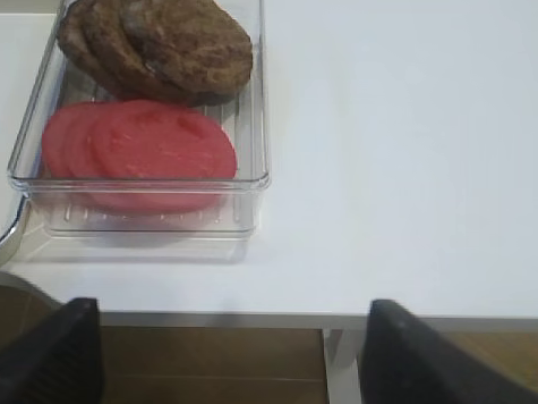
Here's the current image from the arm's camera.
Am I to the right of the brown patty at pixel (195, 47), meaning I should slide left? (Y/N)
Y
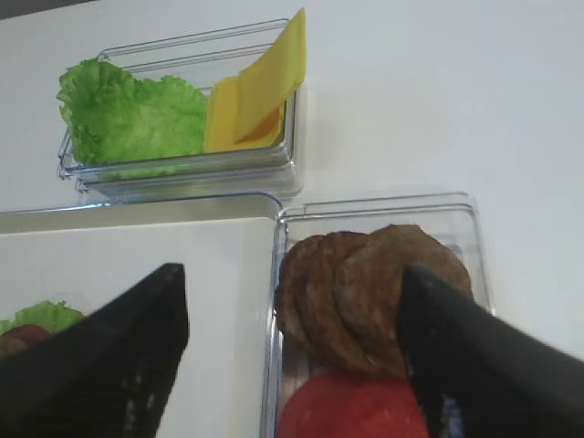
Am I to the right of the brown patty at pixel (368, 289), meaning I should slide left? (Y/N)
N
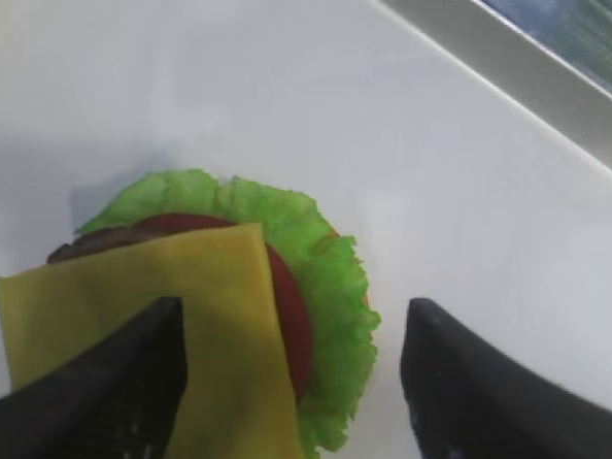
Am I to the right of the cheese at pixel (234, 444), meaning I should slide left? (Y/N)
Y
